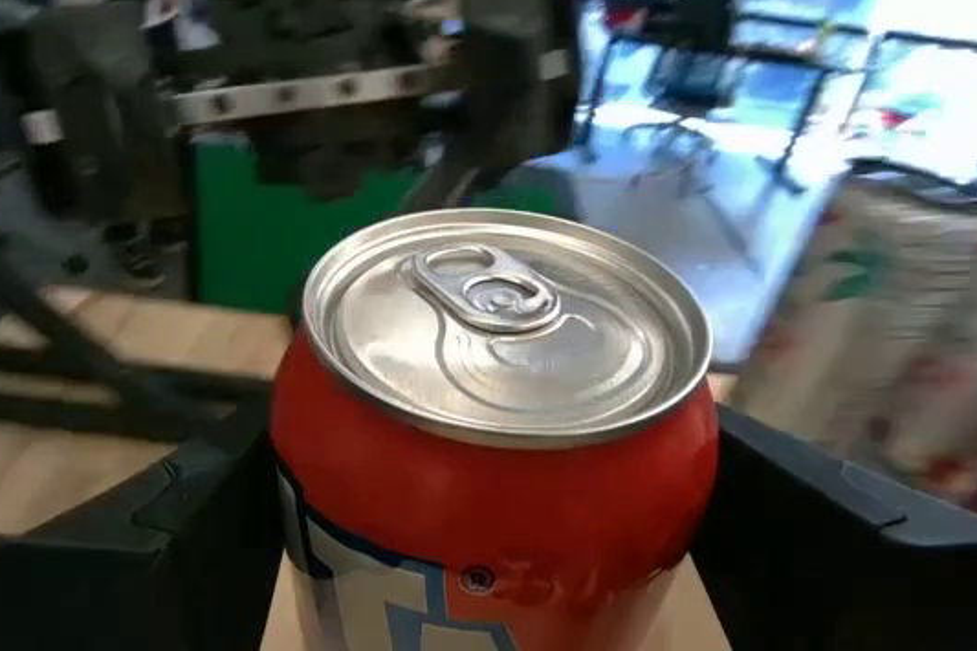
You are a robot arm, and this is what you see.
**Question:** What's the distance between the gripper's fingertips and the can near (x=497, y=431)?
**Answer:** 47 mm

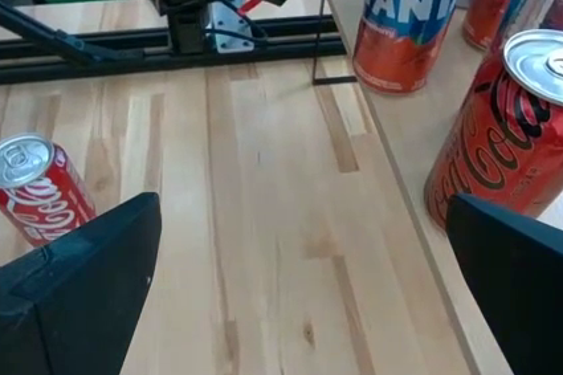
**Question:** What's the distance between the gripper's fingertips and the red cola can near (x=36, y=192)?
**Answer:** 295 mm

